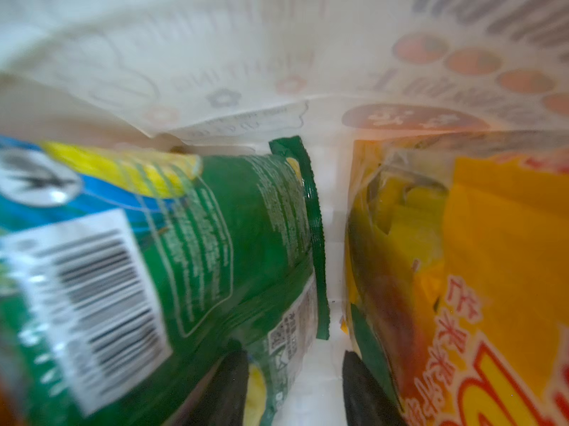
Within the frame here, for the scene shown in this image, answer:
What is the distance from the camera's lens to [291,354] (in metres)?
0.11

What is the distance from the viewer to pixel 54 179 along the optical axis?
0.172 feet

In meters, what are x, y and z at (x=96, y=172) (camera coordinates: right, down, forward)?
(-0.043, -0.009, 0.058)

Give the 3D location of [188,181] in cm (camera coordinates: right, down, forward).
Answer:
(-2.7, -0.8, 7.0)

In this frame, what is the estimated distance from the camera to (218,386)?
0.231 feet

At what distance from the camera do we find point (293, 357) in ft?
0.36

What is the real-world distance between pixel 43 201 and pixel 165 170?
25mm

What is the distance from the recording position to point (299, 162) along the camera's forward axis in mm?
135

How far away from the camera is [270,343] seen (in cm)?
9.7

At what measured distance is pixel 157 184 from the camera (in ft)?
0.21

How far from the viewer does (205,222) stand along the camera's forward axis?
0.07m

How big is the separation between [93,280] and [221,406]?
1.72 inches

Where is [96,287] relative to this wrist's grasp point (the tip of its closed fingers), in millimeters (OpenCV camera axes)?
(-43, -42, -40)

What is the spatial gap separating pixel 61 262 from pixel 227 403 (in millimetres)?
51

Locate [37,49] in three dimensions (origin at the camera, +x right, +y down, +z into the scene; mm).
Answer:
(-52, -33, 55)

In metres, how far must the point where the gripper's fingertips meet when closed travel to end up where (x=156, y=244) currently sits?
0.07

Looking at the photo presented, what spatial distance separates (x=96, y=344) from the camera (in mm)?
49
